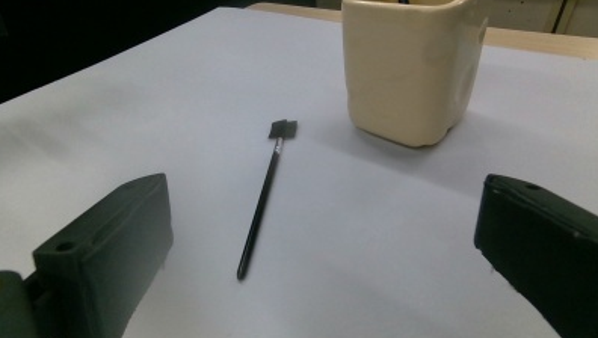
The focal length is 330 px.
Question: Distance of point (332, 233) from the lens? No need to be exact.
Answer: Roughly 22 cm.

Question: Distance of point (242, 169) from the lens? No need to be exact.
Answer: Roughly 28 cm.

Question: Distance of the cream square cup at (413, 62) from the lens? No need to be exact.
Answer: Roughly 21 cm.

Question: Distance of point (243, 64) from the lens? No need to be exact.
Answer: Roughly 43 cm.

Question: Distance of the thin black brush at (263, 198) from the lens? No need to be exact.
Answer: Roughly 24 cm.

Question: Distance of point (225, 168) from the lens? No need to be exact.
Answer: Roughly 28 cm.

